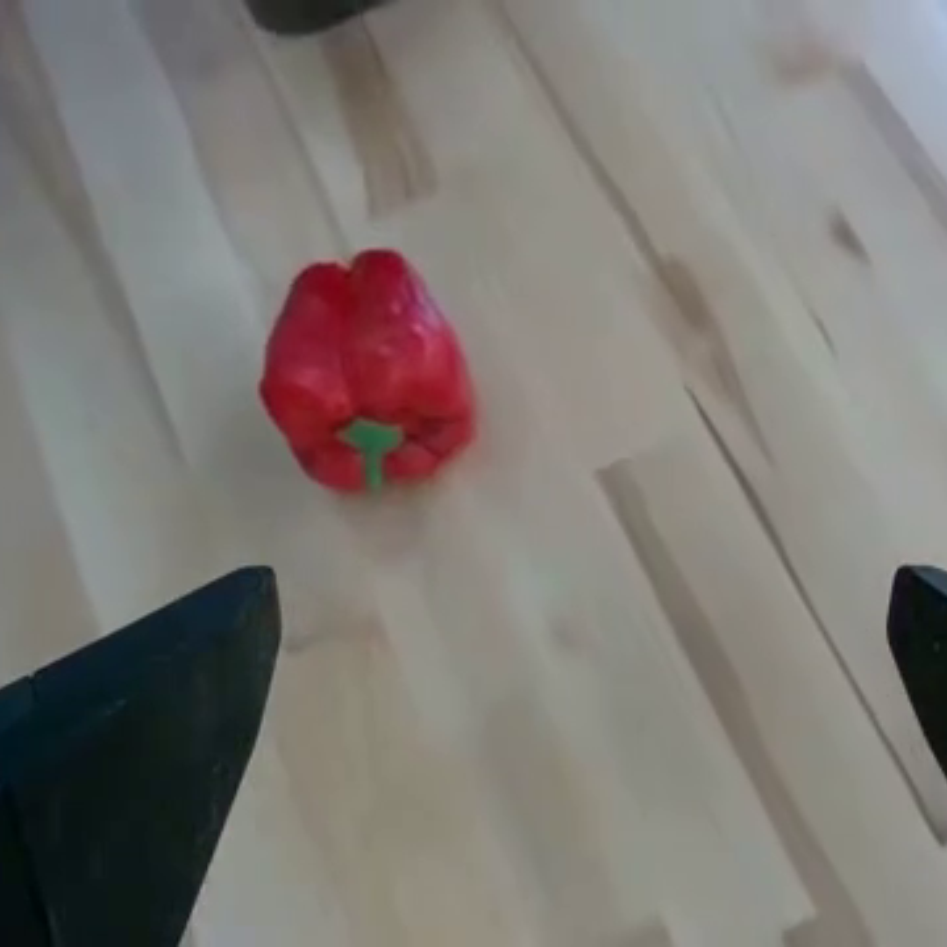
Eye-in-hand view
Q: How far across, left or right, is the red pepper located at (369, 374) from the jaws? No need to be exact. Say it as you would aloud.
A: left by six centimetres
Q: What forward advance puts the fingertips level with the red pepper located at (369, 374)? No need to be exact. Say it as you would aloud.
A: fifteen centimetres
